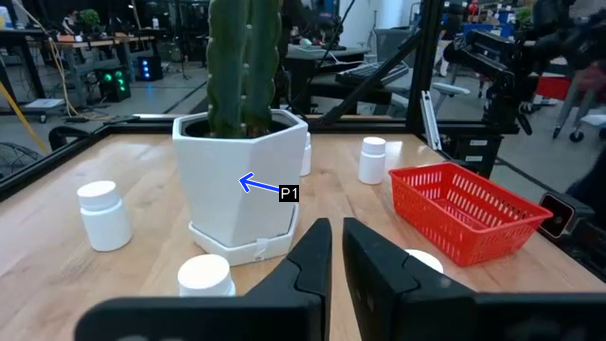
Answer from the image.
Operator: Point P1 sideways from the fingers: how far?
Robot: Left 7 cm.
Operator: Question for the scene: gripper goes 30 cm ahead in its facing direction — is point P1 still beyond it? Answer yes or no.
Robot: No.
